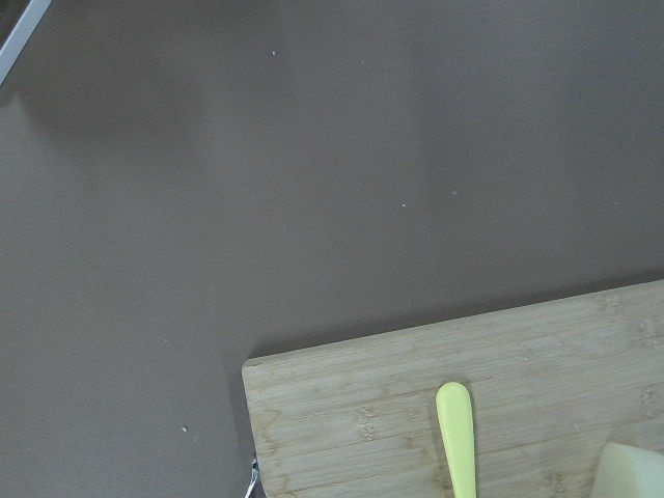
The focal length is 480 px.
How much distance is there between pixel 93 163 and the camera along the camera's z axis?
12.27 inches

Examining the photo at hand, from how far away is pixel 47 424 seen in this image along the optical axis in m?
0.308

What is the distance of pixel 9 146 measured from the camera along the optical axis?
30.9cm

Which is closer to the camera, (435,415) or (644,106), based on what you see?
(435,415)

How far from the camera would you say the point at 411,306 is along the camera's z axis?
32.1cm

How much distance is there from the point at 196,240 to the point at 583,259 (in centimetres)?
26.1

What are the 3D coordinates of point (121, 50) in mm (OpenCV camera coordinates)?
(-137, -131, 314)

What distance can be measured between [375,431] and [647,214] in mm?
238

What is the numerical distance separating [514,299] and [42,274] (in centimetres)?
31.0

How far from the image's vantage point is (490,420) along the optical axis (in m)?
0.306

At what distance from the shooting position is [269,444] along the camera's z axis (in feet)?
0.975

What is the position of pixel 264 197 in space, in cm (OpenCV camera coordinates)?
(-4.5, -3.5, 31.8)

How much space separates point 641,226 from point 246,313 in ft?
0.907

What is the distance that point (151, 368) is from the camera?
31.2cm

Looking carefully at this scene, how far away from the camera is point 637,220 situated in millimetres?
331

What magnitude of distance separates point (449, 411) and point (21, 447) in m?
0.273

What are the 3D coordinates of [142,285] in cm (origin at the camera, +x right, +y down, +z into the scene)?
(-12.3, 2.3, 31.2)

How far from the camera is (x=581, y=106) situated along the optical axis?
33.1cm

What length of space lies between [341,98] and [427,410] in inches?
8.28

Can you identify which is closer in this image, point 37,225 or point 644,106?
point 37,225
